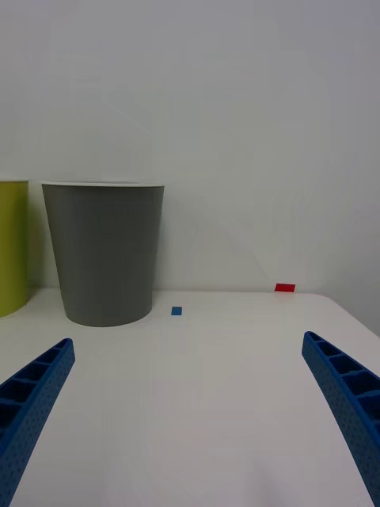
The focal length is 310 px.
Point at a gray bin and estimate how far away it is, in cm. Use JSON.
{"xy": [104, 253], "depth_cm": 47.1}
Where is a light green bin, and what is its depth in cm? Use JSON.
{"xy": [12, 245], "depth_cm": 51.6}
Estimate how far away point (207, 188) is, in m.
0.631
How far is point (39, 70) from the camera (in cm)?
55.3
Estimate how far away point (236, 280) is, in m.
0.693
